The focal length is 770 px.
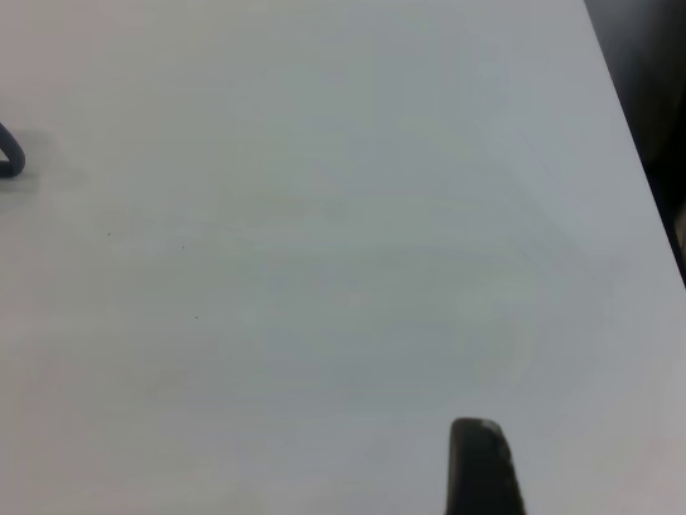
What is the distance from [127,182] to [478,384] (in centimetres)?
29.9

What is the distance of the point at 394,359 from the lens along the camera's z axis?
1.651ft

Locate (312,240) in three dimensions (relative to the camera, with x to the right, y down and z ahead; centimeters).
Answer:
(-2.2, -1.2, 55.3)

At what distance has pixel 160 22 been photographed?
0.674 meters

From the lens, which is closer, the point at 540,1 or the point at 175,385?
the point at 175,385

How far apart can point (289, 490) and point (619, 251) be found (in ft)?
0.925

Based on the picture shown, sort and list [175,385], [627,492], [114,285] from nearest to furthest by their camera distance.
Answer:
[627,492] → [175,385] → [114,285]

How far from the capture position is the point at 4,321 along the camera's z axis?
20.51 inches

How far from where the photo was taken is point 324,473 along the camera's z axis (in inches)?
18.26

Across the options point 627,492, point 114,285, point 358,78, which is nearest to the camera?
point 627,492

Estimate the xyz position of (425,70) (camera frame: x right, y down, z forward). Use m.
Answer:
(0.069, -0.156, 0.641)

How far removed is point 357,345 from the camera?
509 millimetres

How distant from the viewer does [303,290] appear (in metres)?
0.531

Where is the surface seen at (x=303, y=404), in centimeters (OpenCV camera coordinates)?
(-2.5, 9.4, 48.7)

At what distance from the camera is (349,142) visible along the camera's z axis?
0.602 metres

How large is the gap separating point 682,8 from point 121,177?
0.651 m

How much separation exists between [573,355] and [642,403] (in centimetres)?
5.0

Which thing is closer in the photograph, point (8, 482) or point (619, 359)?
point (8, 482)

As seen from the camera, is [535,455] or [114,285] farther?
[114,285]

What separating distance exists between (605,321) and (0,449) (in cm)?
39.5

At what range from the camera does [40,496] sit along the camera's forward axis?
458 millimetres

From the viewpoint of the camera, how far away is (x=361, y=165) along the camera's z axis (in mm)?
589

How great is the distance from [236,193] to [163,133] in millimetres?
86
